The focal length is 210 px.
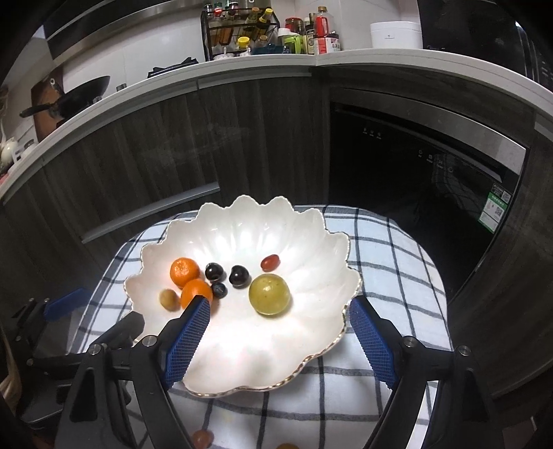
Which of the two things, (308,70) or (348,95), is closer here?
(348,95)

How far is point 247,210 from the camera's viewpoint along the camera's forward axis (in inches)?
13.38

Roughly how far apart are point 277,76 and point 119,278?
671 millimetres

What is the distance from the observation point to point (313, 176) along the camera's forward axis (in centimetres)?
81.2

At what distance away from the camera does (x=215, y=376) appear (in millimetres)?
169

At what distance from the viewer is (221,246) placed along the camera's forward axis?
333mm

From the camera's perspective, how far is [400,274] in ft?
0.868

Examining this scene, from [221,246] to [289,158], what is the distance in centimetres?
50.0

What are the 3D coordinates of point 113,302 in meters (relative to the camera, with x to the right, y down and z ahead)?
(-0.278, 0.126, 0.265)

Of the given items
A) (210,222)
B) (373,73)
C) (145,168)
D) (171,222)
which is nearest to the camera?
(171,222)

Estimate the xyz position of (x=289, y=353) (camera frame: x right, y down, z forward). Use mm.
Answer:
(13, 133, 191)

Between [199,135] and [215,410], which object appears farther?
[199,135]

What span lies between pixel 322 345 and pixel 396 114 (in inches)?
19.39

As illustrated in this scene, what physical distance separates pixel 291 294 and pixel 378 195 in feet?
1.472

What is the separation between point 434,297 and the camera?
0.732 ft

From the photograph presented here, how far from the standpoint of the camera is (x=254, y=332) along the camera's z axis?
22.5 cm

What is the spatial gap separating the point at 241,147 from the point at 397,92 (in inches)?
19.03

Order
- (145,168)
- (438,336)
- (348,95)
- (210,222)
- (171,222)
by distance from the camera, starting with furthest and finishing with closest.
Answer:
(145,168)
(348,95)
(210,222)
(171,222)
(438,336)

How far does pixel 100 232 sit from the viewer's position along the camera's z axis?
57.9cm

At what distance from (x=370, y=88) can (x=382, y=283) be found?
1.579 ft

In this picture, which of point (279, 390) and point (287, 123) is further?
point (287, 123)

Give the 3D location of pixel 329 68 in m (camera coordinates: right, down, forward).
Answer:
(0.166, -0.507, 0.538)

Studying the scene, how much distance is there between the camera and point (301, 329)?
0.217m
